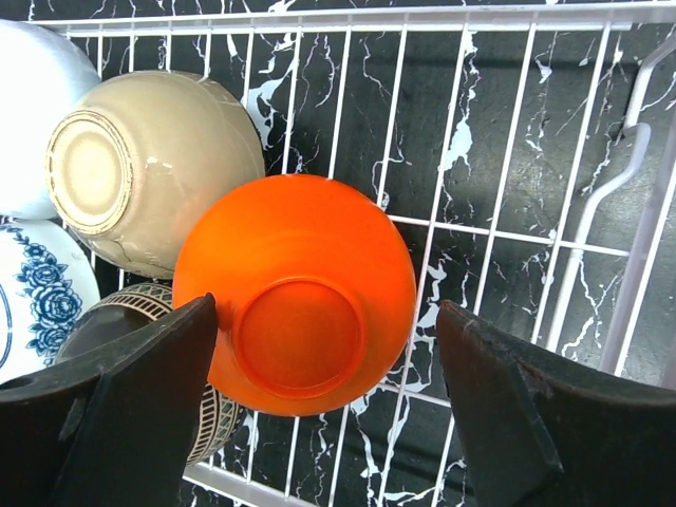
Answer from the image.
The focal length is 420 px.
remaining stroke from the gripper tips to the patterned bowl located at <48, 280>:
0.06 metres
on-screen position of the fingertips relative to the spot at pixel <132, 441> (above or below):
above
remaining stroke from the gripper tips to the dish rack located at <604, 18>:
0.08 metres
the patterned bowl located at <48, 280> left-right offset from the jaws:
left by 0.17 metres
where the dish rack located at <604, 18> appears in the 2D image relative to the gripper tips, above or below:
above
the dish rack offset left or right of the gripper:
right by 0.10 metres
